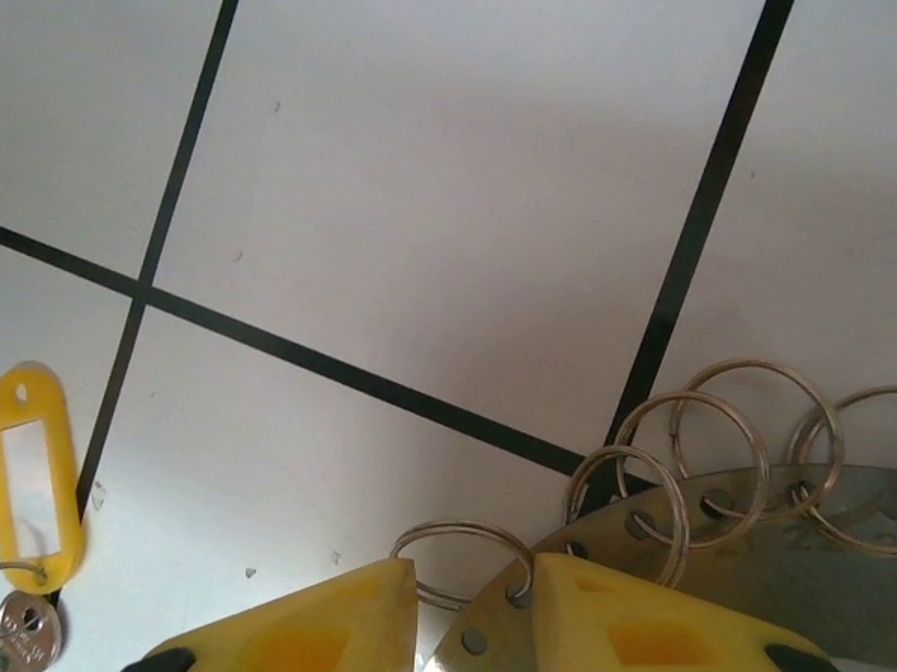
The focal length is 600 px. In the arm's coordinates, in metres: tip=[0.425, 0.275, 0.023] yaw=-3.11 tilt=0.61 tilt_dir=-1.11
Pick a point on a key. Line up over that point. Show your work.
Key: at (26, 617)
Spot straight below the gripper: (487, 575)
Error right in the picture ≈ -0.105 m
Error up in the picture ≈ -0.016 m
Picture right, in the arm's axes = (cos(yaw), sin(yaw)) = (cos(-3.11), sin(-3.11)) = (-1.000, -0.032)
Picture up, in the arm's axes = (-sin(yaw), cos(yaw)) = (0.032, -1.000)
Move = error right × picture right + error up × picture up = -0.105 × (-1.000, -0.032) + (-0.016) × (0.032, -1.000) = (0.104, 0.019) m
New position = tip + move = (0.425, 0.275) + (0.104, 0.019) = (0.529, 0.294) m
Length of the move = √(0.104² + 0.019²) = 0.106 m
Lined up to begin with (within 0.02 m)? 0.106 ≥ 0.02, so no
